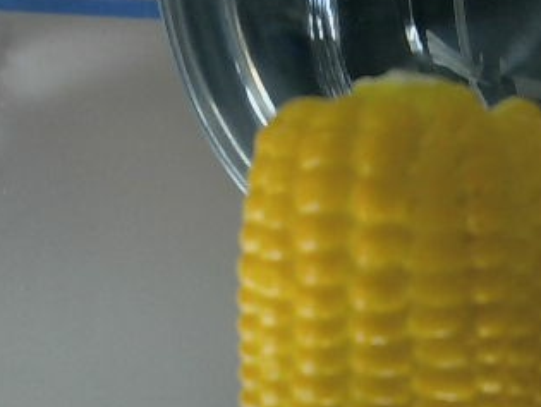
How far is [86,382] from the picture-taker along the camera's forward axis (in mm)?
449

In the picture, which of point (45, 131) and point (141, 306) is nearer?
point (141, 306)

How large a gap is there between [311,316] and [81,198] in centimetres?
35.9

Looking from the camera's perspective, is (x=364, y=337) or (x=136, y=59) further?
(x=136, y=59)

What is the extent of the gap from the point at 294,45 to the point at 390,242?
0.204m

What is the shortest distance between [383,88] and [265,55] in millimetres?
166

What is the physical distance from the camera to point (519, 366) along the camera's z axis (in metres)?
0.104

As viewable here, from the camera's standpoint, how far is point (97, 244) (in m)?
0.444

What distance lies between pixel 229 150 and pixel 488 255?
161mm

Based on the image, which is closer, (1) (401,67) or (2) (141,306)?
(1) (401,67)

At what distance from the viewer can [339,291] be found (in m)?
0.105

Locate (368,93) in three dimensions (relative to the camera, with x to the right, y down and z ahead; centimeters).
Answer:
(1.4, -1.6, 11.5)

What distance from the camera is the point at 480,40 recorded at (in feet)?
1.022

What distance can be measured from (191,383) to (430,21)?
22.1 centimetres

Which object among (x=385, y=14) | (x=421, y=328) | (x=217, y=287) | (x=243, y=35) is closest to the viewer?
(x=421, y=328)

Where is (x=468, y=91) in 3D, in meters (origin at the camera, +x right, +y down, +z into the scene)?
(0.029, -0.016, 0.116)

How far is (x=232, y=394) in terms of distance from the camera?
406mm

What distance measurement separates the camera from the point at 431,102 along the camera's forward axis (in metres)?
0.111

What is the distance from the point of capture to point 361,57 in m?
0.317

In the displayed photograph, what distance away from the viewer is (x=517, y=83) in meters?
0.306

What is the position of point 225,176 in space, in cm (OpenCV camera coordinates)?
(-2.2, -1.4, 40.6)

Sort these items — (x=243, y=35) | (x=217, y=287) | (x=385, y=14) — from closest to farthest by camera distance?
(x=243, y=35) → (x=385, y=14) → (x=217, y=287)

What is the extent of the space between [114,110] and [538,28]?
0.229 meters
